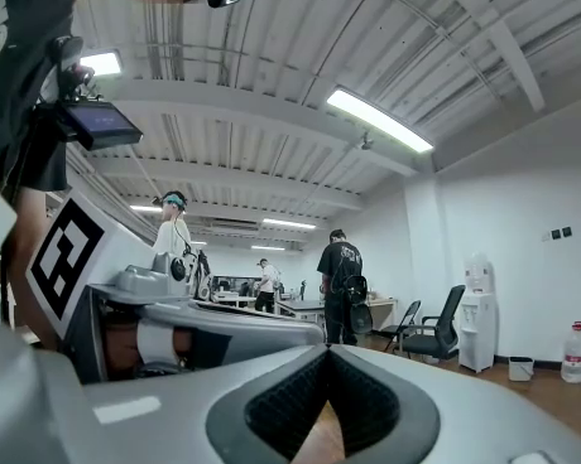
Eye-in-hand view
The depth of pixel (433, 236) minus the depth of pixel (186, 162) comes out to -3.5 feet.
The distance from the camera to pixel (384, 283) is 9.5 feet.
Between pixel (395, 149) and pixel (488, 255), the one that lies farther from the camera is pixel (395, 149).
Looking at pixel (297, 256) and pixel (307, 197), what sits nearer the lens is pixel (307, 197).
